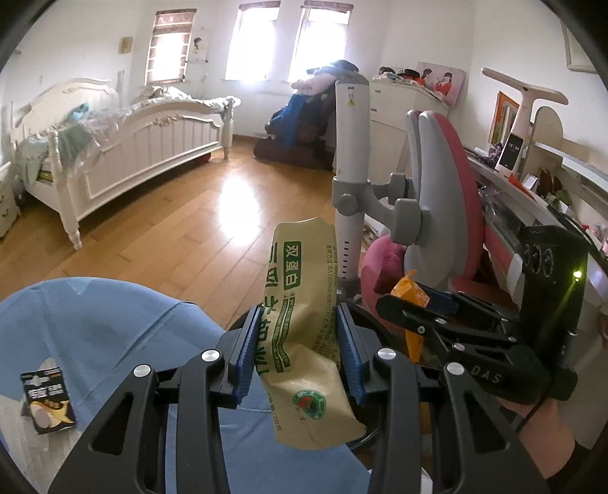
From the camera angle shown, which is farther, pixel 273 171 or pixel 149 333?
pixel 273 171

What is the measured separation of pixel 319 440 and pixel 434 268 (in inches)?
16.24

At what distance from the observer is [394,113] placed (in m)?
1.56

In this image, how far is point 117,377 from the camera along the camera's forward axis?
5.25 inches

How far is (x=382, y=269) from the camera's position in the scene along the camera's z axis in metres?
0.53

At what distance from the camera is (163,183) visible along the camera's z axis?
166.6 centimetres

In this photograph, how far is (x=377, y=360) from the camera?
0.239 ft

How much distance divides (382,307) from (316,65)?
10.640ft

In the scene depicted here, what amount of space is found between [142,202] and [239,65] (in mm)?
2631

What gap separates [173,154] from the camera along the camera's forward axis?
157.7 centimetres

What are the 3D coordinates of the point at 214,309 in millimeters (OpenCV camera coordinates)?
(-333, 220, 869)

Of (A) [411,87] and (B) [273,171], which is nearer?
(A) [411,87]

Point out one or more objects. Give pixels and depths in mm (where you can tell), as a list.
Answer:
- crinkled tan paper sachet (304, 334): 103 mm
- blue cloth-covered table (113, 334): 161 mm
- small glossy black snack packet (47, 399)

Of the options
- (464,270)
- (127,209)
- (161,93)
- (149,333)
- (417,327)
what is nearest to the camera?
(417,327)

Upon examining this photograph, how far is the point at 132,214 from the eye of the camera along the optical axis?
4.183 feet

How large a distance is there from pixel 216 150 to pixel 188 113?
2.790ft

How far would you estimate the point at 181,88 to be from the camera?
2.65 meters

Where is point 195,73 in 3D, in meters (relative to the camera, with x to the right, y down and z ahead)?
(-1.584, -2.780, 2.543)
